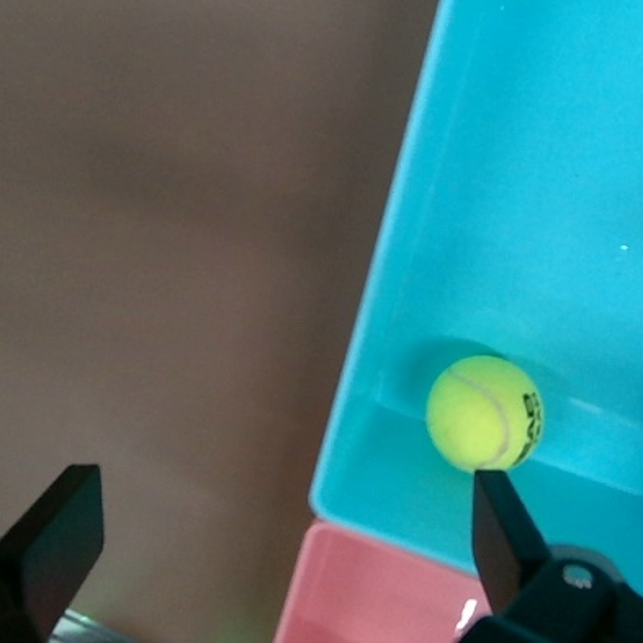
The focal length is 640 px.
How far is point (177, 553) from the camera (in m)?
0.510
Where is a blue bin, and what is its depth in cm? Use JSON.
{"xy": [619, 216], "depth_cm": 33.0}
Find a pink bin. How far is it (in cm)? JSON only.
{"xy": [360, 589], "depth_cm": 47.2}
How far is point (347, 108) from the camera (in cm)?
34.8
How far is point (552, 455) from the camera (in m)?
0.391
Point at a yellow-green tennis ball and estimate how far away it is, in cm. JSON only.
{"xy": [485, 413], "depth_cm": 33.3}
